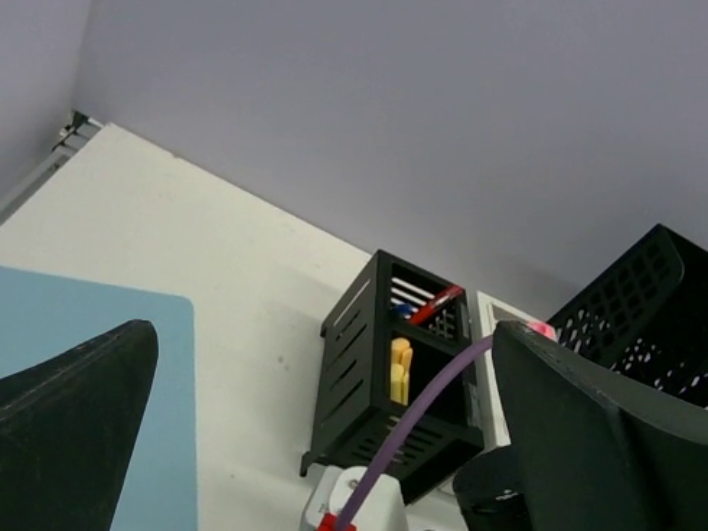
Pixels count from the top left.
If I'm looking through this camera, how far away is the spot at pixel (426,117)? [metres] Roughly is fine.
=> Estimated at 0.65 metres.
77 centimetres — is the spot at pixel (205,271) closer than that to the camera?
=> yep
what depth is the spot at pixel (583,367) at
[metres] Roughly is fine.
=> Approximately 0.11 metres.
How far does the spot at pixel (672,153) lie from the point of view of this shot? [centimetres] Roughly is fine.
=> About 64 centimetres.
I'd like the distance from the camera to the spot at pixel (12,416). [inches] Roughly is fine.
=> That's 3 inches.
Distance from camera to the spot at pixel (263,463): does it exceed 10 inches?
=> yep
